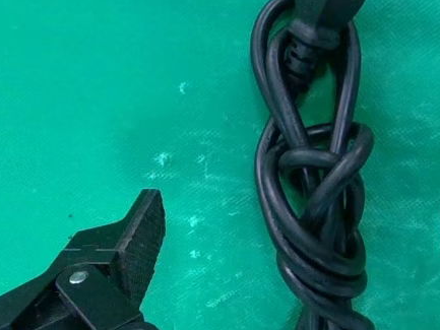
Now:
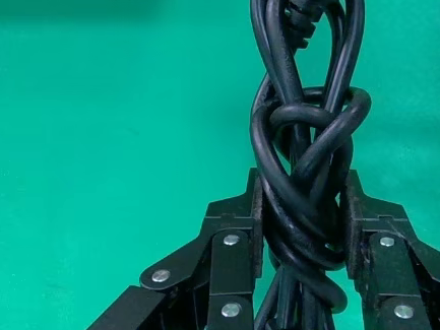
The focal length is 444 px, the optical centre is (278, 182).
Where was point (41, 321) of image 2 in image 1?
out of view
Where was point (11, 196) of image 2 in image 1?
out of view
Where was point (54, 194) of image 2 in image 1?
out of view
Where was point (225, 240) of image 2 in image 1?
on the gripper
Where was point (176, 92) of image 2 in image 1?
out of view
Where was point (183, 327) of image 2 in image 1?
on the gripper
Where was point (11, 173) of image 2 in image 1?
out of view
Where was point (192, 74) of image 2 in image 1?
out of view
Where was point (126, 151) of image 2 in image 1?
out of view
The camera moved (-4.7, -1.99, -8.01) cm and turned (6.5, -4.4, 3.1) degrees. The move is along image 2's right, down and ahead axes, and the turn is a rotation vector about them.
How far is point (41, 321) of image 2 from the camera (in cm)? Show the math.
Same point in image 1: out of view, so can't triangulate
Depth by eye ≈ 27.7 cm
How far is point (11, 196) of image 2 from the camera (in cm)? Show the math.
Same point in image 1: out of view, so can't triangulate
Depth by eye ≈ 27.6 cm
